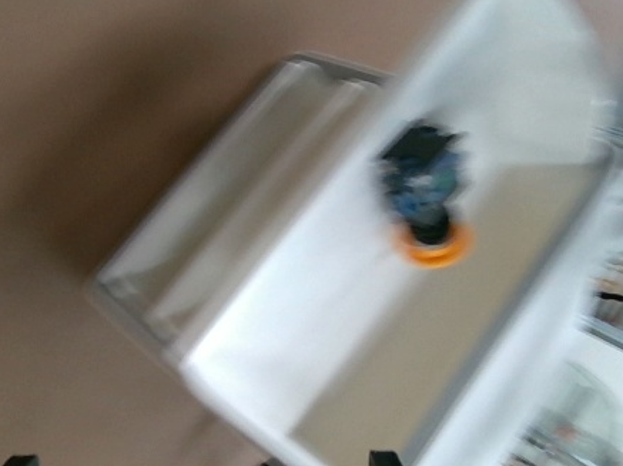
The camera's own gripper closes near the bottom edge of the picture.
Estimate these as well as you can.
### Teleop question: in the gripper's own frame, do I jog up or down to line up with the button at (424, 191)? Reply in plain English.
For pointing at the button at (424, 191), the required vertical shift in gripper coordinates is up.

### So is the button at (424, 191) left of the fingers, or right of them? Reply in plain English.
From the hand's current position, the button at (424, 191) is to the right.

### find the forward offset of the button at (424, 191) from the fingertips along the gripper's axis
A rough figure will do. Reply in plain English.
The axial distance from the jaws to the button at (424, 191) is 21 cm.

